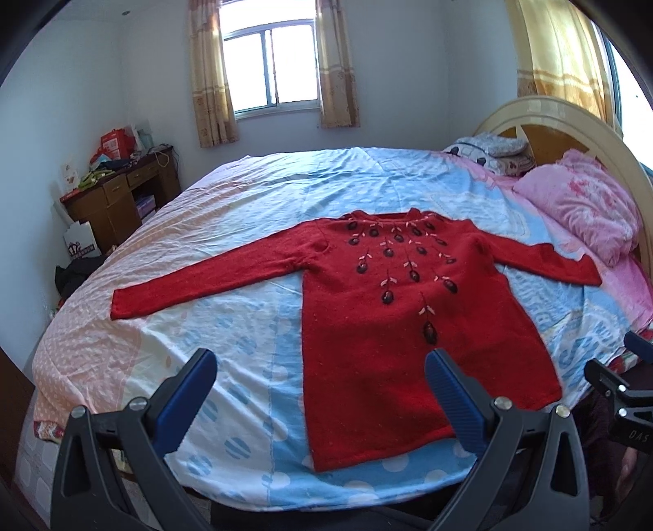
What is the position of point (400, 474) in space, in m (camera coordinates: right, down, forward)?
(0.084, 0.201, 0.189)

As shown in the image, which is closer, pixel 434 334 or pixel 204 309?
pixel 434 334

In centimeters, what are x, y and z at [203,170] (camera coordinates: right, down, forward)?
(-117.2, -110.0, 219.0)

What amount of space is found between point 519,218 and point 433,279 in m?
0.499

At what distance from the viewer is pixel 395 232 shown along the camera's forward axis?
0.497m

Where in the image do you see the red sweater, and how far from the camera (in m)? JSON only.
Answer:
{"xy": [408, 347], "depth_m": 0.285}

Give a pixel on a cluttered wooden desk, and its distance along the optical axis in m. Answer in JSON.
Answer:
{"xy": [118, 200], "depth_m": 1.350}

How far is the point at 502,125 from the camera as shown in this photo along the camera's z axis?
1076 millimetres

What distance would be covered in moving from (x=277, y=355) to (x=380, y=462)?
0.178 meters

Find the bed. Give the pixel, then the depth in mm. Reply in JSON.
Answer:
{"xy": [253, 192], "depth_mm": 796}

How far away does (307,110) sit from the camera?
74.85 inches

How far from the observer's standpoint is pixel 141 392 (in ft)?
0.798

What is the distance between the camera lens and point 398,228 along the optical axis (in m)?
0.505

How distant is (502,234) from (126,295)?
0.836m

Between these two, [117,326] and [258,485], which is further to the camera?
[117,326]

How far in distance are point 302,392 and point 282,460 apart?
8.2 cm

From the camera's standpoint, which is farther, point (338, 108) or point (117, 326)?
point (338, 108)

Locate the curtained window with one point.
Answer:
[272,61]

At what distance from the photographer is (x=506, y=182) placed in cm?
84.1

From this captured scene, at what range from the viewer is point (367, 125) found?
194.9 centimetres

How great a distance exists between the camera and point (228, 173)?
3.697ft
